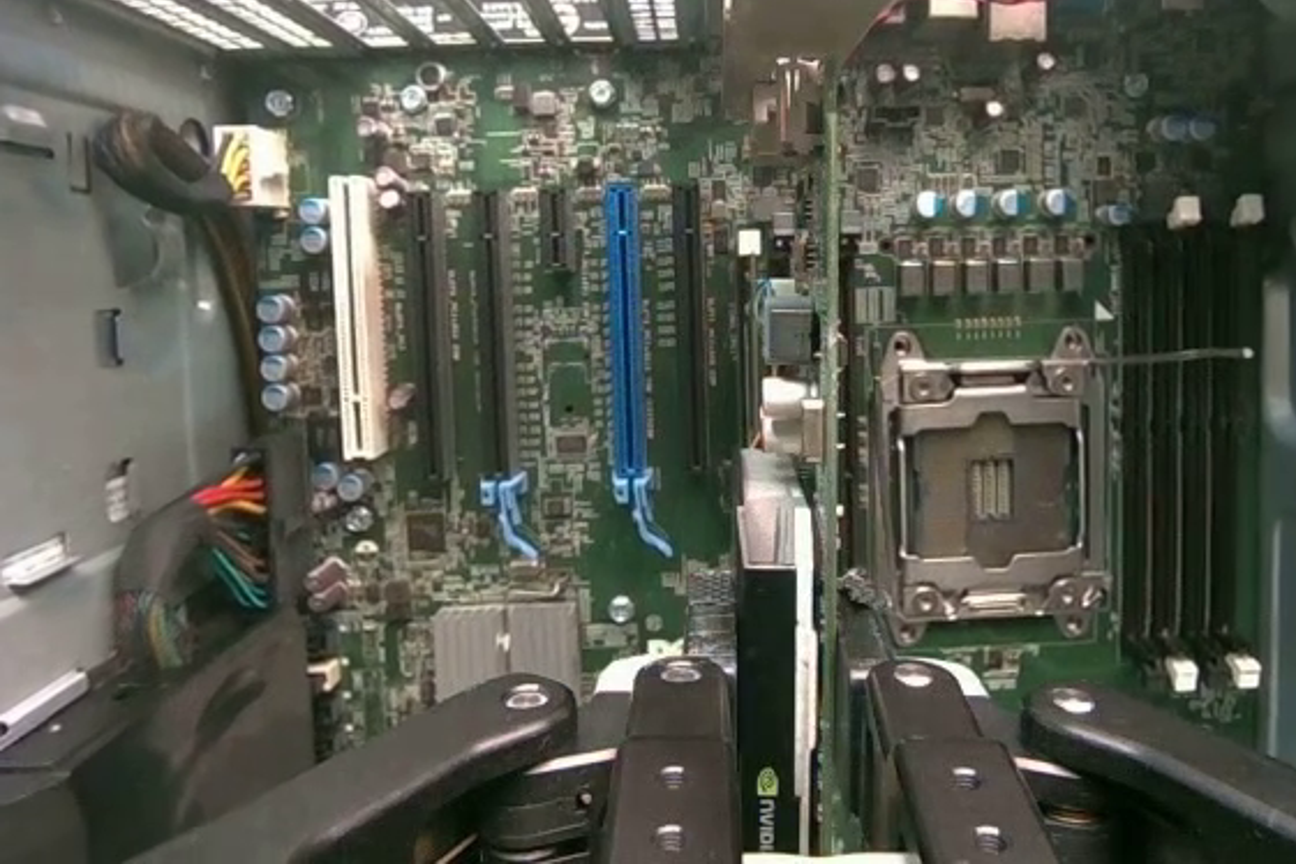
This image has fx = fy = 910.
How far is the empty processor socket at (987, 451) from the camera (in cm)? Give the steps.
True span ≈ 8.4 cm
Edges: (987, 359), (987, 617)
Apparent span = 617 − 359 = 258 px
Depth = focal length × true span ÷ apparent span = 910 × 8.4 ÷ 258 = 29.6 cm
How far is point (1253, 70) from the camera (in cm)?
29.2
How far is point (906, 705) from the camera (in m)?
0.101
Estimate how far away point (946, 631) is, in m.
0.298
